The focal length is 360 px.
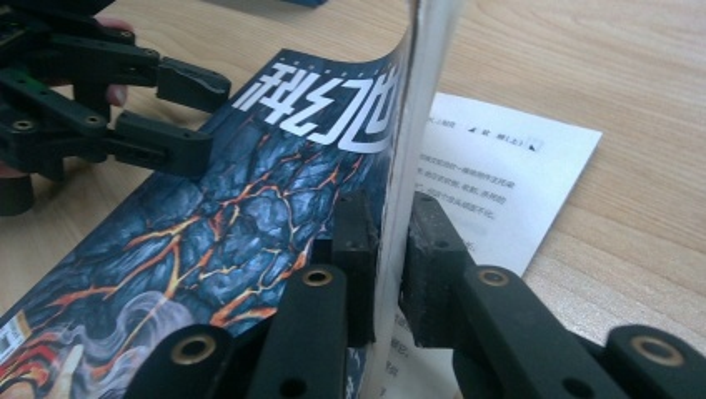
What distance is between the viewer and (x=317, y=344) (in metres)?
0.053

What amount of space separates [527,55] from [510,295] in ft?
0.507

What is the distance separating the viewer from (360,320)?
0.078 metres

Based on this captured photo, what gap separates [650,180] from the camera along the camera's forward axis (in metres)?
0.126

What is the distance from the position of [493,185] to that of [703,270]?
0.066 m

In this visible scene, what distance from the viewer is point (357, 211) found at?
3.72 inches

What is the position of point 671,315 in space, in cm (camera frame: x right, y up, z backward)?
(9.2, -3.3, -10.3)

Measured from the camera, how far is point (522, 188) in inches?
5.36

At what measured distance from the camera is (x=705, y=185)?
0.120 meters

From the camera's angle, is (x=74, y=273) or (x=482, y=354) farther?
(x=74, y=273)

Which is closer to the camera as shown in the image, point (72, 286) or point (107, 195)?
point (72, 286)

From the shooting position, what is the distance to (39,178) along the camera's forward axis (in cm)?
25.1

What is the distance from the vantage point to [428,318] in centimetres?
7.5

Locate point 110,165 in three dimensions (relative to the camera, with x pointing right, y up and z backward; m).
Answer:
(-0.156, 0.022, -0.232)

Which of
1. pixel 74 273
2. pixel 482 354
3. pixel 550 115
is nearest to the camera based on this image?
pixel 482 354

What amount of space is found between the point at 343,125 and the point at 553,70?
0.101 m

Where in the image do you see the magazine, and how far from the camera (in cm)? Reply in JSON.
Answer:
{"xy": [248, 216], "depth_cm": 16.4}

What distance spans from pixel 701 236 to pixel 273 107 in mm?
189
